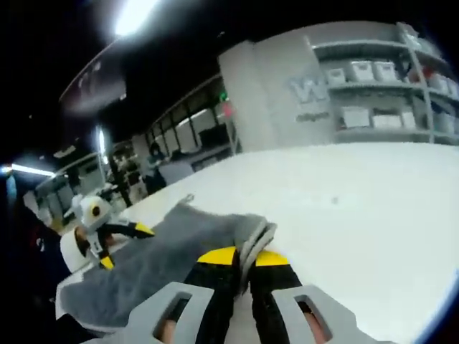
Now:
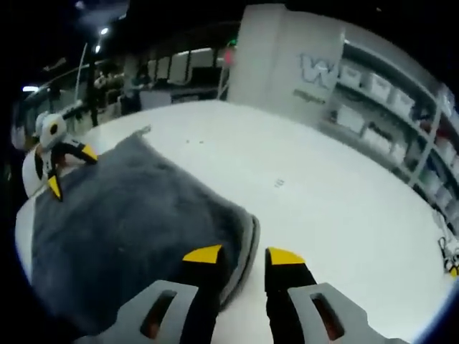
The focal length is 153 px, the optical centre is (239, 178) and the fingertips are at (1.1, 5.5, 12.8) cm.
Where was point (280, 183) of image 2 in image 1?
[334, 200]
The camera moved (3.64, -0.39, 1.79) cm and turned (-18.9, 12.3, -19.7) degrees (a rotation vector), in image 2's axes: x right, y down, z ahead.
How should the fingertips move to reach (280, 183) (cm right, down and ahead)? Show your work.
Match in image 1: (334, 200)
Lens distortion: too large to triangulate
Estimated depth ≈ 26.5 cm
Right of the camera ≈ 7.3 cm
Down from the camera ≈ 0.9 cm
Offset = (right, down, depth) − fingertips = (7.3, 0.9, 26.5) − (1.1, 5.5, 12.8) = (6.2, -4.6, 13.7) cm
Between the fingers? no
